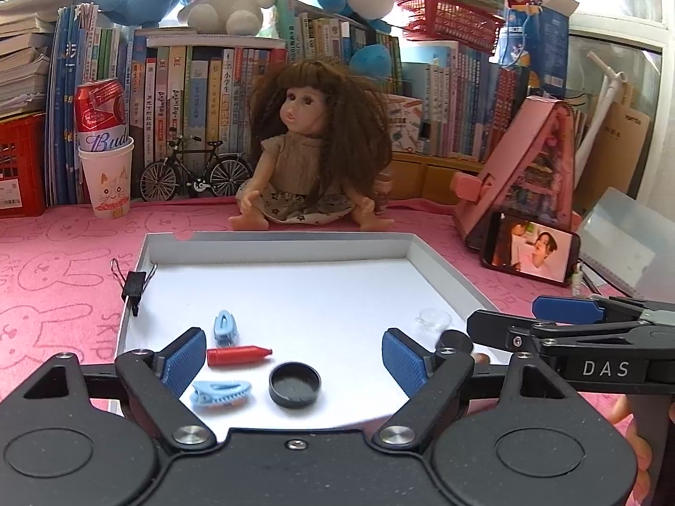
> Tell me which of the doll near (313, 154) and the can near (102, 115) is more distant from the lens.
the doll
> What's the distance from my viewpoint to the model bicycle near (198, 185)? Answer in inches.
about 19.9 in
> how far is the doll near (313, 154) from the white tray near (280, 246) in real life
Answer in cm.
about 15.3 cm
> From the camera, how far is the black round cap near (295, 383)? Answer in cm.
about 22.0 cm
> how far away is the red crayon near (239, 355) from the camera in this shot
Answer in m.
about 0.233 m
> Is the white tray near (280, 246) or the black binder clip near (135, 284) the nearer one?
the black binder clip
